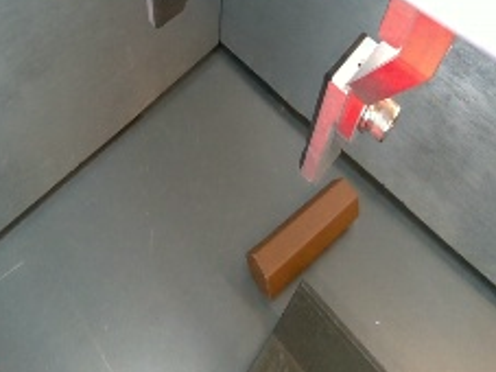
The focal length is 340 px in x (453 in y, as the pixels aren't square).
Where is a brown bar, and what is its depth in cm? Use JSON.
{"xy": [276, 261], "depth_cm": 26.4}
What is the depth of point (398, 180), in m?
0.310
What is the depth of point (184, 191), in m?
0.326
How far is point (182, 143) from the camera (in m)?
0.352
